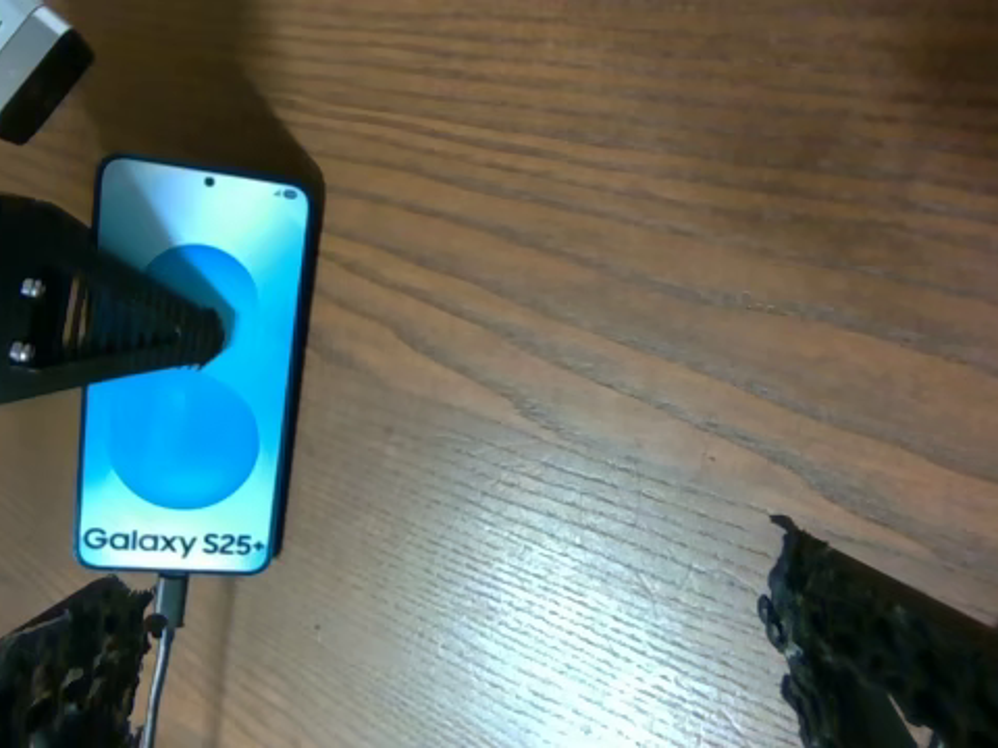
Input: Is the gripper more to the left than the phone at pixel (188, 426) is? Write 1 for yes and 0 for no.
Output: 0
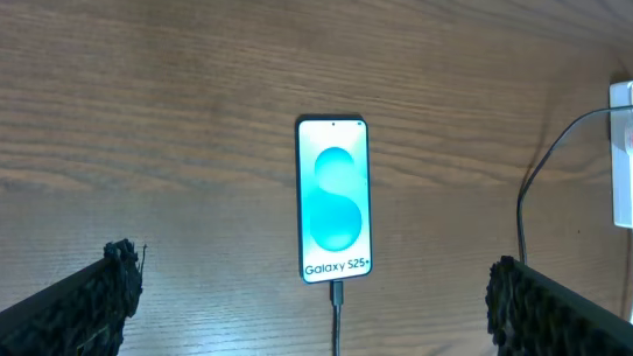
Input: Is the gripper more to the left than the phone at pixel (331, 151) is? Write 1 for yes and 0 for no.
Output: 1
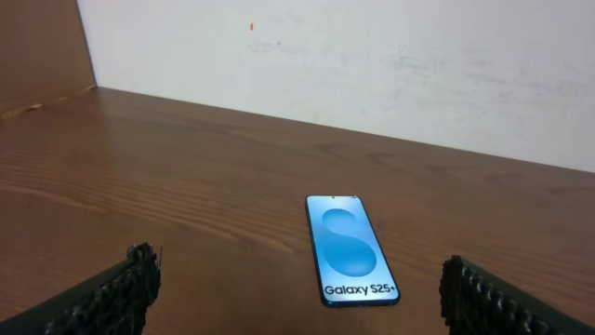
Input: Is the gripper more to the left than the phone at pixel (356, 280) is? Write 1 for yes and 0 for no.
Output: 1
